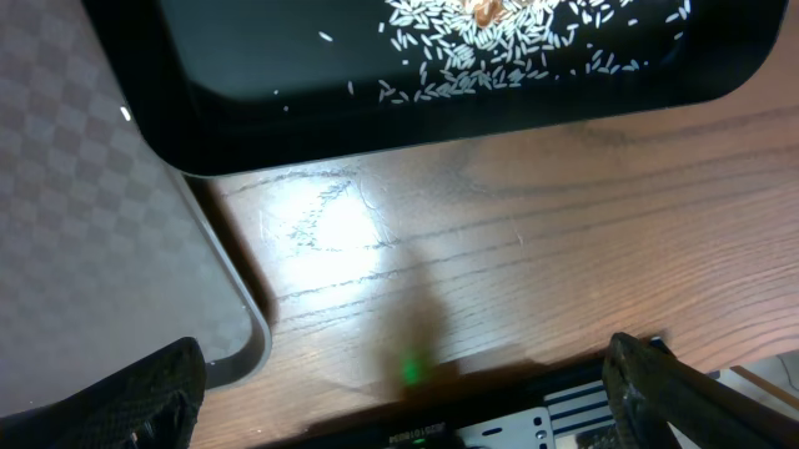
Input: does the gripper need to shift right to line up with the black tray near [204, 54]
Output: no
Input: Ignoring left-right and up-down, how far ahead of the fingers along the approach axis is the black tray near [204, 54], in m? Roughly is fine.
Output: The black tray near [204, 54] lies ahead of the gripper tips, along the gripper axis, by 0.13 metres.
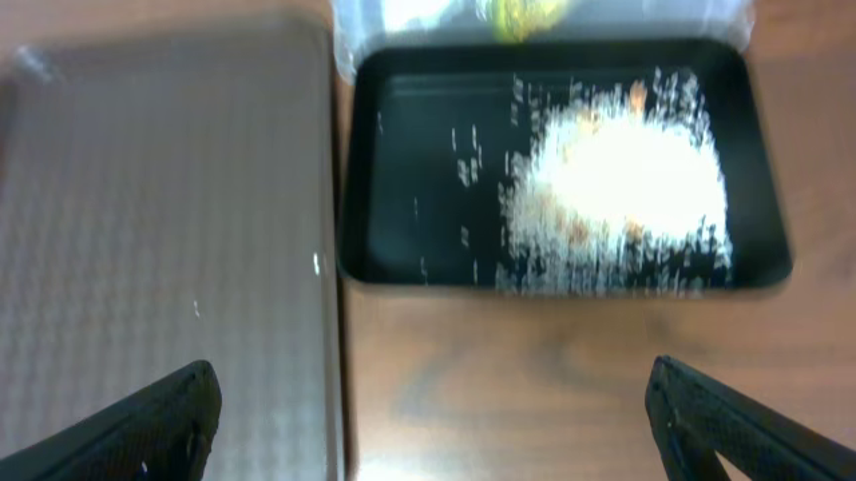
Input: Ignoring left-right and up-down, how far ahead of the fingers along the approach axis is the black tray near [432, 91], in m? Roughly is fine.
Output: The black tray near [432, 91] lies ahead of the gripper tips, along the gripper axis, by 0.30 metres.
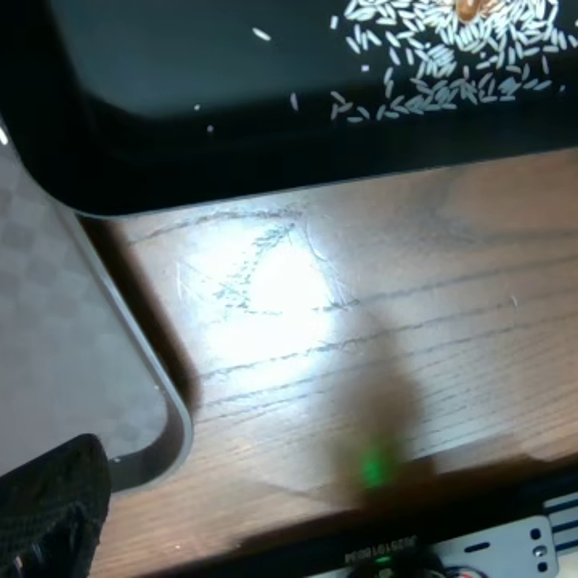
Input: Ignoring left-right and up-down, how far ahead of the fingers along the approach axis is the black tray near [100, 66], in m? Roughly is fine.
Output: The black tray near [100, 66] lies ahead of the gripper tips, along the gripper axis, by 0.13 metres.
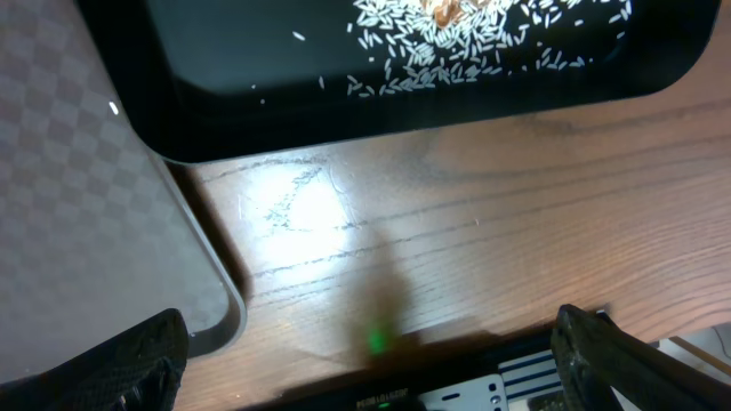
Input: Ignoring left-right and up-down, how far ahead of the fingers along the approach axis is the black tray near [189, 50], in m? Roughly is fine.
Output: The black tray near [189, 50] lies ahead of the gripper tips, along the gripper axis, by 0.13 metres.
